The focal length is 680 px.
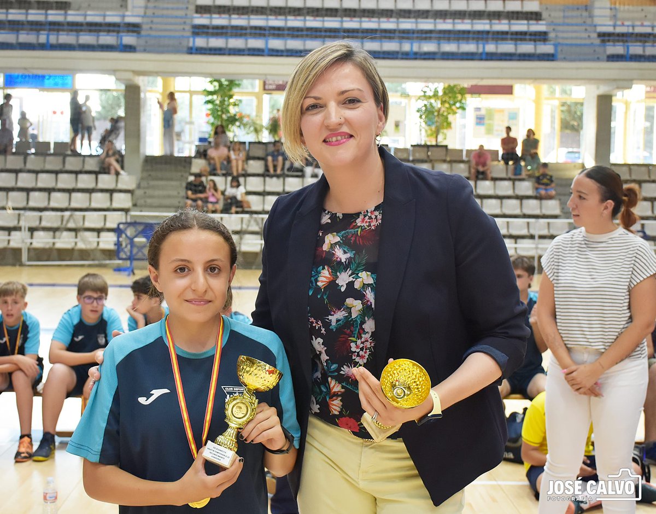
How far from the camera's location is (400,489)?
58.3 inches

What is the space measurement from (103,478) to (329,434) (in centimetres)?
50

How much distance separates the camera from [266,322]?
168 centimetres

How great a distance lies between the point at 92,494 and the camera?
4.81ft

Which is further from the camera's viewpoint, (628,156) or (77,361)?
(628,156)

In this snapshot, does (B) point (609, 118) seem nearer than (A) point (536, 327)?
No

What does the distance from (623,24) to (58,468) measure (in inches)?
726

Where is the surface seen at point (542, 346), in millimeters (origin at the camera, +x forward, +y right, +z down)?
(4297, 1352, 568)

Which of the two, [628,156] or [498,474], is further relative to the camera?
[628,156]

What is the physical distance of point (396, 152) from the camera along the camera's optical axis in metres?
16.1

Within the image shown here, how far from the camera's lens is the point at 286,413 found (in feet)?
5.03

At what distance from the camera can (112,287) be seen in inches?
412

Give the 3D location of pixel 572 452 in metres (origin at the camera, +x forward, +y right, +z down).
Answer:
(2.52, 0.90, 0.72)

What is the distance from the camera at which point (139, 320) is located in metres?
4.40

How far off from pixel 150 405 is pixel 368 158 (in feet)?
2.37

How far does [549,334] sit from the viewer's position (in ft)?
9.13

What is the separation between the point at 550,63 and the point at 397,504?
16.0 metres

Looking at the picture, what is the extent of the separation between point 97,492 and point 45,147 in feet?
57.1

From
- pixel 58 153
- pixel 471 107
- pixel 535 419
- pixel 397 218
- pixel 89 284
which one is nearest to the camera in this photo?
pixel 397 218

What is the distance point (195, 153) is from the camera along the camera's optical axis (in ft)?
55.9

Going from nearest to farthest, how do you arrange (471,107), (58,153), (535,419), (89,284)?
(535,419)
(89,284)
(58,153)
(471,107)

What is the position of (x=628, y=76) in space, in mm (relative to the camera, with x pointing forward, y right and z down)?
(15680, 6927, -4154)

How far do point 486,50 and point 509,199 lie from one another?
462cm
